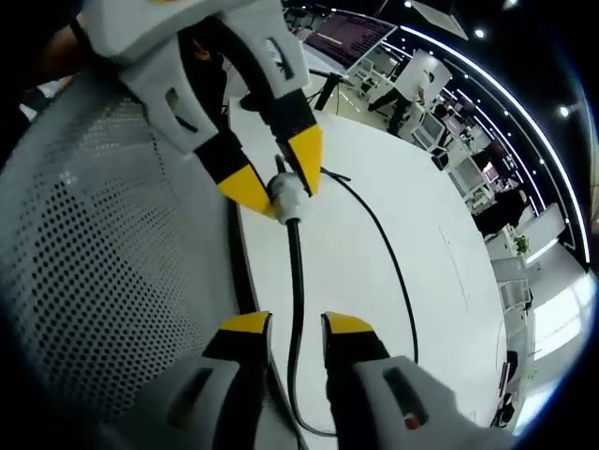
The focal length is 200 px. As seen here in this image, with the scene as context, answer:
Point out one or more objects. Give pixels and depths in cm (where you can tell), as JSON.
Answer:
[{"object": "gland", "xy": [285, 192], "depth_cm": 11.4}, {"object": "cable", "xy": [295, 280]}]

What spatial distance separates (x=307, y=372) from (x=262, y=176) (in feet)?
1.014

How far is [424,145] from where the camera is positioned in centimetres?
235.5

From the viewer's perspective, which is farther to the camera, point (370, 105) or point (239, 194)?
point (370, 105)

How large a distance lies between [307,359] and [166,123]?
0.888 feet

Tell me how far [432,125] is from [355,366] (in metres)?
3.211

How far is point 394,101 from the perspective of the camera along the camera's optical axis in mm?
3235

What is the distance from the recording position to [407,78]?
2.494m

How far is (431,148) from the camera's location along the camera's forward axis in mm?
2250

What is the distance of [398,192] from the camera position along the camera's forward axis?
0.493 m

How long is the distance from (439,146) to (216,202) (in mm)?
3183

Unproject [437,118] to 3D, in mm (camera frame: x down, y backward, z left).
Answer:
(-1586, -2044, -2043)

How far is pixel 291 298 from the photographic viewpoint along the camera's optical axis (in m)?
0.247

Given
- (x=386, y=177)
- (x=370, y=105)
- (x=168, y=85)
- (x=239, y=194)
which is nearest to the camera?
(x=168, y=85)

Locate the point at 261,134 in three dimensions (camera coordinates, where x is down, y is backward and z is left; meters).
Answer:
(-0.198, -0.388, 0.080)

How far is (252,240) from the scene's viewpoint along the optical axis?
26.6cm

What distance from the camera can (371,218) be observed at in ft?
1.270

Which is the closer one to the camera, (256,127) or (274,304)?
(274,304)
